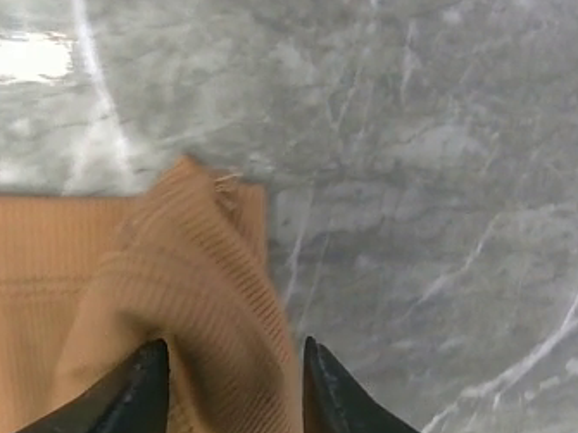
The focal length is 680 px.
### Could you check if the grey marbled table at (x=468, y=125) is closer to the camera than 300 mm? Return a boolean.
true

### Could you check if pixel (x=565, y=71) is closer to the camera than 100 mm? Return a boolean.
false

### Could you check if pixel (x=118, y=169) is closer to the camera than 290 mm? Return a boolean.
true

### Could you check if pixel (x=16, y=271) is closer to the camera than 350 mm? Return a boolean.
true

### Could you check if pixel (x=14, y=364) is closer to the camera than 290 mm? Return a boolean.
true

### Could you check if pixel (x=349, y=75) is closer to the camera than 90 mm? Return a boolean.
false

